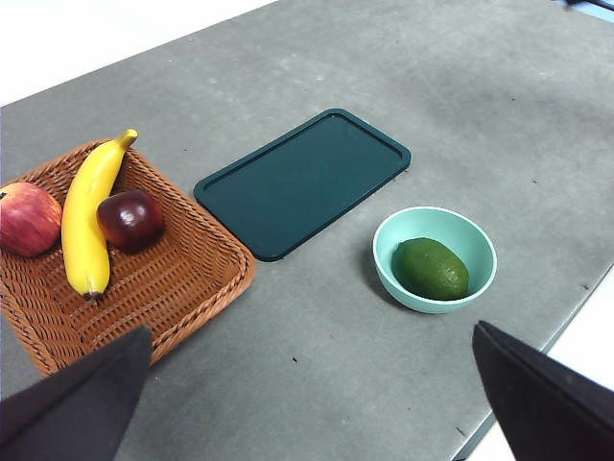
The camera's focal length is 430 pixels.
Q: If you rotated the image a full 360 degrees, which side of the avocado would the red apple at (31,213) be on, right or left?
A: left
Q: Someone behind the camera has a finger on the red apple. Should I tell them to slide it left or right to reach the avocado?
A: right
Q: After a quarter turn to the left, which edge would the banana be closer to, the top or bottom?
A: bottom
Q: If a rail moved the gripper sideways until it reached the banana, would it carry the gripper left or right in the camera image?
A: left
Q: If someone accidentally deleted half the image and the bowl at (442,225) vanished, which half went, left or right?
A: right
